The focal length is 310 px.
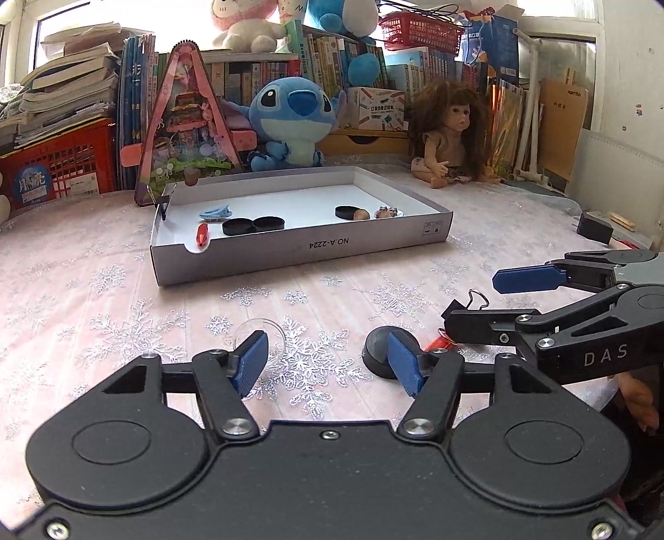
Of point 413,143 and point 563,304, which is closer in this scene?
point 563,304

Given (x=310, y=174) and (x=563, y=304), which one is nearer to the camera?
(x=563, y=304)

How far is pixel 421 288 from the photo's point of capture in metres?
0.246

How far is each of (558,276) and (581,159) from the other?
72.4 cm

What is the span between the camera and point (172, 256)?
21.2cm

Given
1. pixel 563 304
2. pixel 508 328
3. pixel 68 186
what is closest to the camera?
pixel 508 328

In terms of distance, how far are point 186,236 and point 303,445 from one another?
0.293 meters

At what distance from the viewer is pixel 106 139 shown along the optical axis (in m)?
0.400

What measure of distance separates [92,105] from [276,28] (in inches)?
15.87

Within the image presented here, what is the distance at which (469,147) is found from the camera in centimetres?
59.1

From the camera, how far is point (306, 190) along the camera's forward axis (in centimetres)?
46.5

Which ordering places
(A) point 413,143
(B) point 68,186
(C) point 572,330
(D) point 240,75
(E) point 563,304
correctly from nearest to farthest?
(C) point 572,330, (E) point 563,304, (B) point 68,186, (D) point 240,75, (A) point 413,143

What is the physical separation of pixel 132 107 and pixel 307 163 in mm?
340

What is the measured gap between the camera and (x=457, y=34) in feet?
2.014

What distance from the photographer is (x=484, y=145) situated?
0.594 meters

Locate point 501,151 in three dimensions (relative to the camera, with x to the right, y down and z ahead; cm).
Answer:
(47.7, -30.5, 72.8)

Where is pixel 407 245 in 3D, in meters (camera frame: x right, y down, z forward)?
(0.079, -0.017, 0.310)

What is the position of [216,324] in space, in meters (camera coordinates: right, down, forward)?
(-0.075, 0.041, 0.192)

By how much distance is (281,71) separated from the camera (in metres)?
0.528

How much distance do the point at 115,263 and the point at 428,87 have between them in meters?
0.605

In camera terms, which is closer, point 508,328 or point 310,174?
point 508,328

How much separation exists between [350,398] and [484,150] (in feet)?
2.104

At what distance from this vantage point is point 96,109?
353 mm
